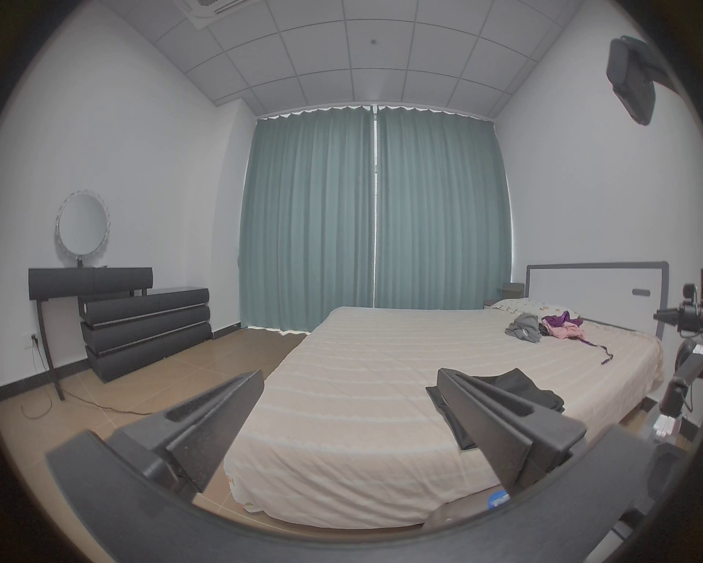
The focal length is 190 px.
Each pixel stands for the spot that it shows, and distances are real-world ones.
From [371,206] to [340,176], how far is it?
1.694 ft

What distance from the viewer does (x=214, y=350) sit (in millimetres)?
1489

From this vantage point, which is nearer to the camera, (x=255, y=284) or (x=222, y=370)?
(x=222, y=370)

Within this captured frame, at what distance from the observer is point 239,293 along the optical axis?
2222mm

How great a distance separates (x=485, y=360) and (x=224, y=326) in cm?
240.1

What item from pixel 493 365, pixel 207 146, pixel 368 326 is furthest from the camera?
pixel 207 146

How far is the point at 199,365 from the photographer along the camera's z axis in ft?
3.874

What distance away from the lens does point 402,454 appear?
0.863 ft

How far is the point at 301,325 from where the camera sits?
2161 mm

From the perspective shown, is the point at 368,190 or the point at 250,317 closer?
the point at 368,190

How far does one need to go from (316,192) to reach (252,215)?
86.4cm

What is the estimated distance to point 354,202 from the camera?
1999 mm

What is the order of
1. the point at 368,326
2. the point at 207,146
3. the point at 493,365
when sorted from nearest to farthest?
1. the point at 493,365
2. the point at 368,326
3. the point at 207,146

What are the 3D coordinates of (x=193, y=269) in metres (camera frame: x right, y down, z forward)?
(-1.719, -0.130, 1.712)

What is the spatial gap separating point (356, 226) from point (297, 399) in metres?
1.839

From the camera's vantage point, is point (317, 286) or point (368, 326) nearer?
point (368, 326)

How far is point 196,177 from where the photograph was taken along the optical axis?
1.665 metres

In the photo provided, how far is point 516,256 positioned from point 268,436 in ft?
8.692

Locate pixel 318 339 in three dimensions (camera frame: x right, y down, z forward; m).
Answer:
(-0.150, 0.266, 0.850)

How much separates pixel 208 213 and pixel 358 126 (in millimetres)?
2013

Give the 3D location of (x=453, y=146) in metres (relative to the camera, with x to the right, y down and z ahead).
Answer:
(1.255, -1.660, 1.839)

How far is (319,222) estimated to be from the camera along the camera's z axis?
2061 mm

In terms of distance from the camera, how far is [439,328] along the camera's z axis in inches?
41.00
